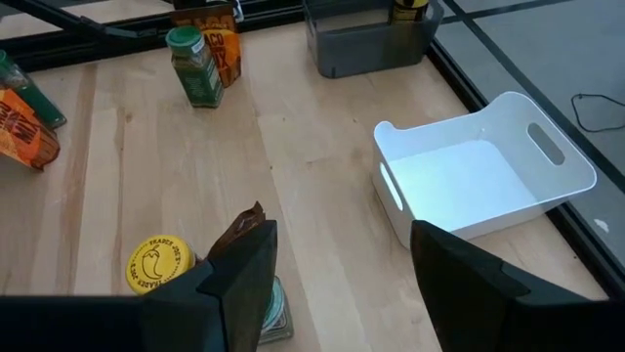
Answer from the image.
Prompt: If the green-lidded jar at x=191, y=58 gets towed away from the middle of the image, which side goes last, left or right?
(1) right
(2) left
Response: 1

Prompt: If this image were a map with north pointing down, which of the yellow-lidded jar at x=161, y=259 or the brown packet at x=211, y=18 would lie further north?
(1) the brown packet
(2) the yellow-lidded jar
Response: 2

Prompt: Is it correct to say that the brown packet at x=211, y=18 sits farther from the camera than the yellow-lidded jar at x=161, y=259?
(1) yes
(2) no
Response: 1

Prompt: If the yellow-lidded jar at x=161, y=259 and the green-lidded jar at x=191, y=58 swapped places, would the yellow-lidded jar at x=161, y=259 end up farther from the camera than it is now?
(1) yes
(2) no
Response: 1

